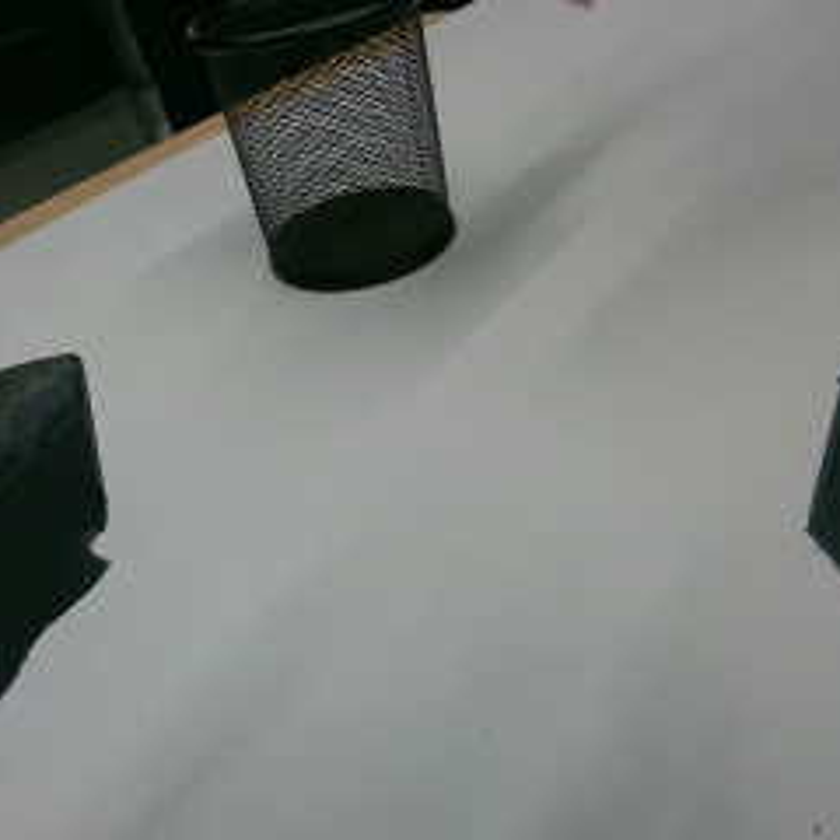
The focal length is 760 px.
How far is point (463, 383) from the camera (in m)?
0.250
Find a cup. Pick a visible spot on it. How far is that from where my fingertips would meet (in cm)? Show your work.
Where the fingertips would meet: at (470, 433), depth ≈ 11.2 cm
Cup: at (316, 61), depth ≈ 25.6 cm
Forward = object depth − fingertip depth = 25.6 − 11.2 = 14.4 cm
Right of the fingertips ≈ -3.9 cm
Down from the fingertips ≈ -12.3 cm
Straight-line distance = √(forward² + right² + down²) = √(14.4² + (-3.9)² + (-12.3)²) = 19.3 cm
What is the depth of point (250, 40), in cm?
24.9
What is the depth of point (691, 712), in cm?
15.3
